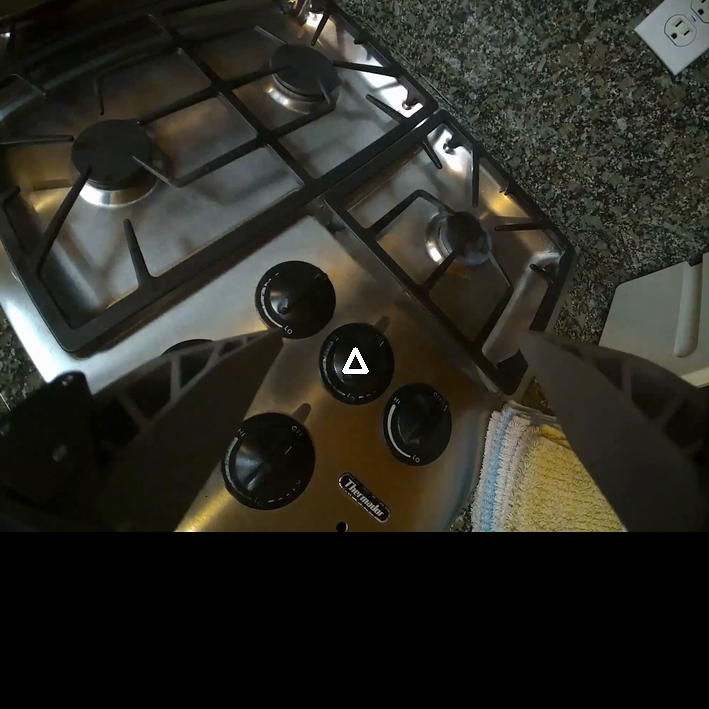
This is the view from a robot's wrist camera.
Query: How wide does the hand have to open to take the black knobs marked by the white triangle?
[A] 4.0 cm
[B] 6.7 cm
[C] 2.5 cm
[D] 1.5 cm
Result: B
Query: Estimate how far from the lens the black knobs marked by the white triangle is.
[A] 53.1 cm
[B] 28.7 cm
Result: B
